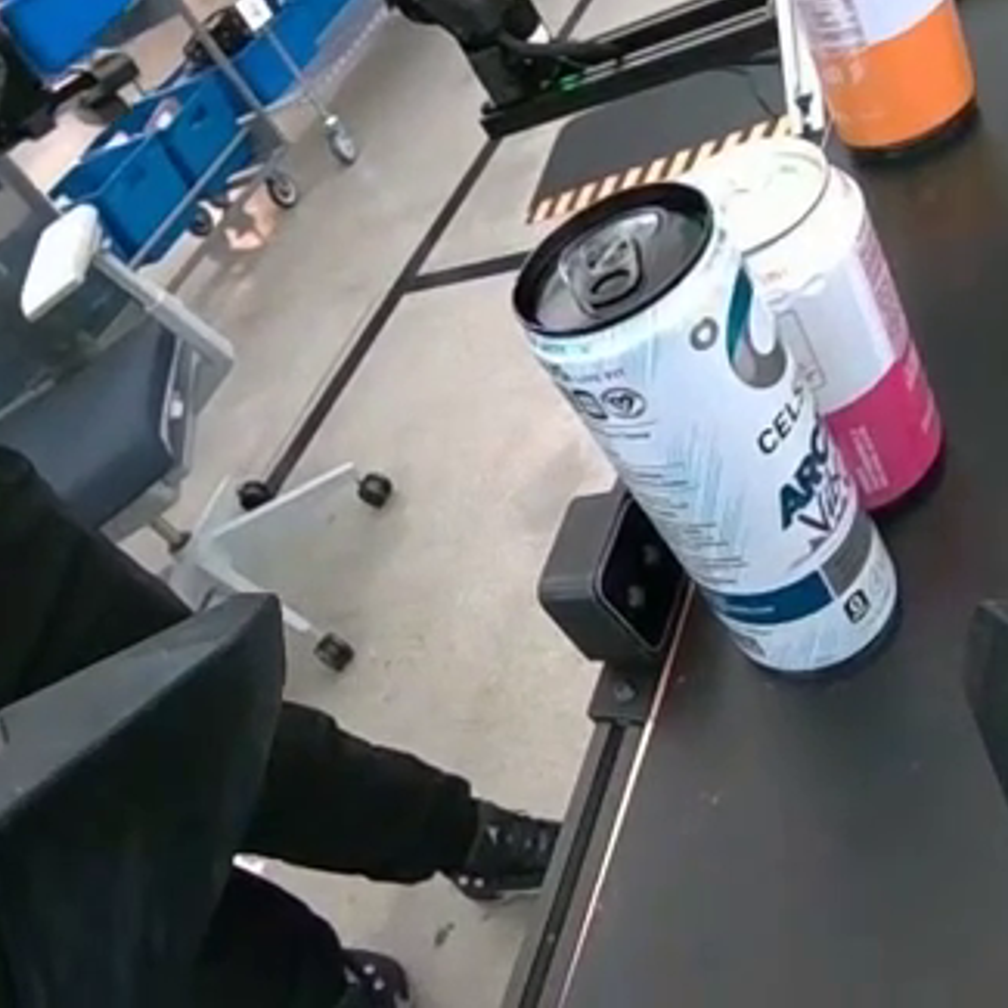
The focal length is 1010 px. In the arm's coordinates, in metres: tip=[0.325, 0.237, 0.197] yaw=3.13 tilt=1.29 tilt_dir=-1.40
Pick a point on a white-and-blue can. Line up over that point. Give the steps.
White-and-blue can: at (649, 327)
Spot straight below the gripper: below the image
Offset right in the image ≈ -0.007 m
Offset up in the image ≈ 0.125 m
Image right, in the arm's axes = (cos(yaw), sin(yaw)) = (cos(3.13), sin(3.13)) = (-1.000, 0.012)
Image up, in the arm's axes = (-sin(yaw), cos(yaw)) = (-0.012, -1.000)
Move = offset right × image right + offset up × image up = -0.007 × (-1.000, 0.012) + 0.125 × (-0.012, -1.000) = (0.005, -0.125) m
Target = tip + move = (0.325, 0.237) + (0.005, -0.125) = (0.330, 0.112) m
Length of the move = √(0.005² + (-0.125)²) = 0.125 m
Lined up already (within 0.02 m)? 0.125 ≥ 0.02, so no
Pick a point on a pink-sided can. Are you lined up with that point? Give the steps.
Pink-sided can: at (789, 203)
Spot straight below the gripper: below the image
Offset right in the image ≈ 0.031 m
Offset up in the image ≈ 0.192 m
Image right, in the arm's axes = (cos(yaw), sin(yaw)) = (cos(3.13), sin(3.13)) = (-1.000, 0.012)
Image up, in the arm's axes = (-sin(yaw), cos(yaw)) = (-0.012, -1.000)
Move = offset right × image right + offset up × image up = 0.031 × (-1.000, 0.012) + 0.192 × (-0.012, -1.000) = (-0.033, -0.192) m
Target = tip + move = (0.325, 0.237) + (-0.033, -0.192) = (0.292, 0.045) m
Length of the move = √((-0.033)² + (-0.192)²) = 0.195 m
Lined up (within 0.02 m)? 0.195 ≥ 0.02, so no
